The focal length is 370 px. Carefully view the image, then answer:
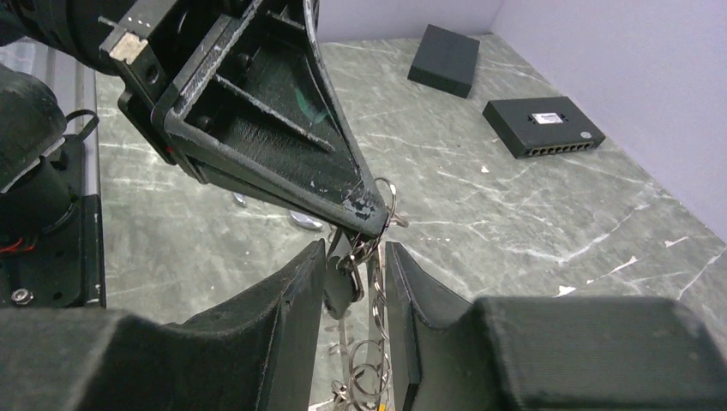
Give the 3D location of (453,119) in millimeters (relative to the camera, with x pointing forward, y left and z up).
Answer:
(550, -124, 125)

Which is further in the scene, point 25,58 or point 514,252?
point 25,58

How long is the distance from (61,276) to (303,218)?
20.7 cm

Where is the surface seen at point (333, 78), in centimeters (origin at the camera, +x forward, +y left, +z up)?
(55.7, 5.6, 18.8)

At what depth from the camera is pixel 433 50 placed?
24.17 inches

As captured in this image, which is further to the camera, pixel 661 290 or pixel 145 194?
pixel 661 290

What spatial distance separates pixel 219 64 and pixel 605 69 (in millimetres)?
655

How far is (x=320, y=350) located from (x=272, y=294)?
0.245m

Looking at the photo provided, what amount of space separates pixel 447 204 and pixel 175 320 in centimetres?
30.3

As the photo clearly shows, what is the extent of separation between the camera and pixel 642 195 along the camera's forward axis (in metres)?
0.525

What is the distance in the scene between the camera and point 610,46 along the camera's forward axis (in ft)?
1.893

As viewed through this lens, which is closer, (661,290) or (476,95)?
(661,290)

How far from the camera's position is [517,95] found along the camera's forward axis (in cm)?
62.6

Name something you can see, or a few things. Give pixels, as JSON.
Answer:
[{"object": "dark key", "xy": [340, 287]}]

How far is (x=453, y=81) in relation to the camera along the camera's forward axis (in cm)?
57.4

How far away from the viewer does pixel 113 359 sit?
1.24 inches

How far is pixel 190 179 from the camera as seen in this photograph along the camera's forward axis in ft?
1.294

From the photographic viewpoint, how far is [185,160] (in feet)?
0.490
